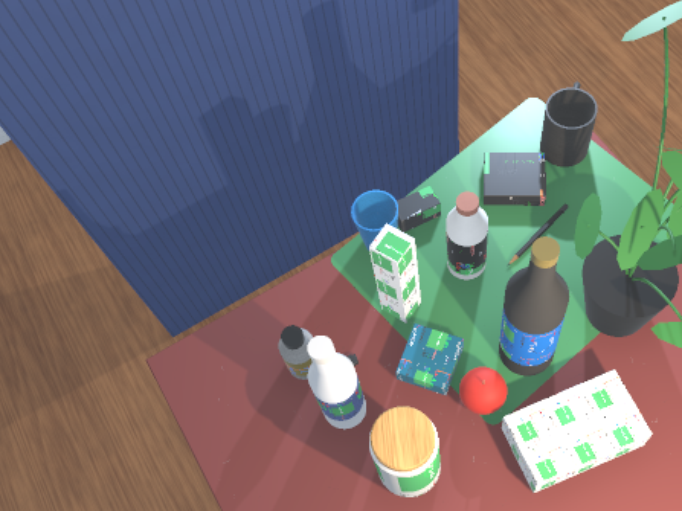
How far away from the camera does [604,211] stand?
1.25 metres

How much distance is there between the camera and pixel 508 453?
110.3 cm

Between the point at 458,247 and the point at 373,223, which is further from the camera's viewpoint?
the point at 373,223

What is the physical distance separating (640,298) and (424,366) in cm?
29.5

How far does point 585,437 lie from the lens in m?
1.04

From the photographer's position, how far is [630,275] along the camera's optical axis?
1.08 meters

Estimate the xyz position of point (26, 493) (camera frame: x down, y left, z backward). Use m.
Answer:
(0.521, 0.688, -1.830)

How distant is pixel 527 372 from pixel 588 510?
19.5 centimetres

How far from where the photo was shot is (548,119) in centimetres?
122.9

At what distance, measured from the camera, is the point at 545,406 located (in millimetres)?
1069

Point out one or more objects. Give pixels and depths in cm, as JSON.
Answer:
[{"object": "box", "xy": [429, 359], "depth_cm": 114.8}, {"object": "bottle", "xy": [334, 385], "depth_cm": 101.2}]

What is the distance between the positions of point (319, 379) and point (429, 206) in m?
0.37

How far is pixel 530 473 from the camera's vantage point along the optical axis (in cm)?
104.4

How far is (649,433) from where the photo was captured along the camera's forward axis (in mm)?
1036

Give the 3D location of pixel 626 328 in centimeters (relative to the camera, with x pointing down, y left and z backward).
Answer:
(9.8, -38.1, -111.1)

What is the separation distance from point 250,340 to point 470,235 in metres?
0.36
